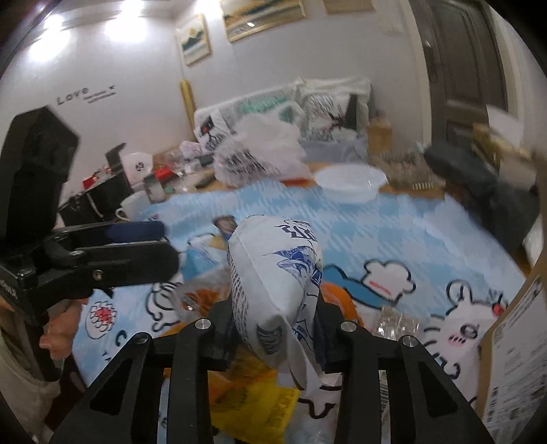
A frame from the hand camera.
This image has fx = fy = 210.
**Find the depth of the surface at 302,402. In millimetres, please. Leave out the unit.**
121

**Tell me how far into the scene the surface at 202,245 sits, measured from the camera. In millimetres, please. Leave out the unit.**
255

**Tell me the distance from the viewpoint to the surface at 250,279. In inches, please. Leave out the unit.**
3.4

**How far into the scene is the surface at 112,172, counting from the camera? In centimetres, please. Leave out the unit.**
55.0

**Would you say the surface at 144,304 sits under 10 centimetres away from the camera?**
no

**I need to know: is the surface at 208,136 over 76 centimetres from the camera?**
yes

